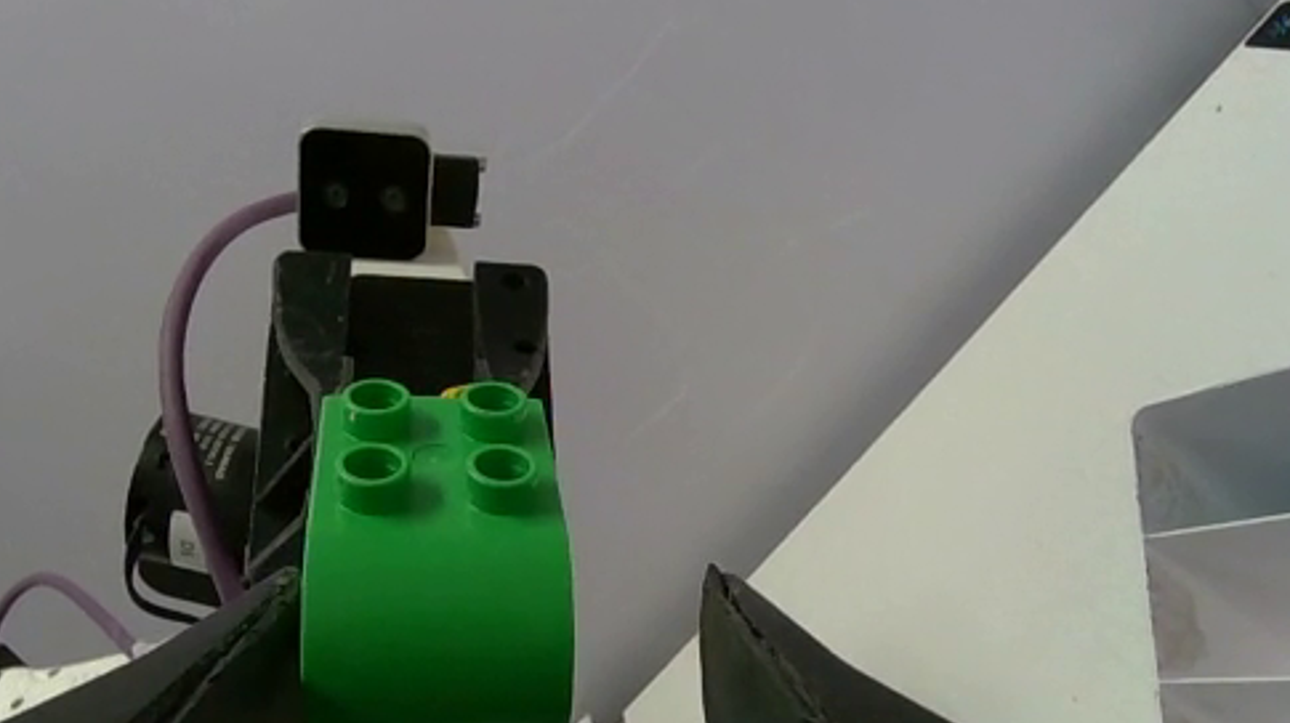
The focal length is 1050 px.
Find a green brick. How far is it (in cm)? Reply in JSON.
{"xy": [437, 610], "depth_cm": 11.9}
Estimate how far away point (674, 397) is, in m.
0.810
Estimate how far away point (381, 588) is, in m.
0.120
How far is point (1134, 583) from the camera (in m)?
0.531
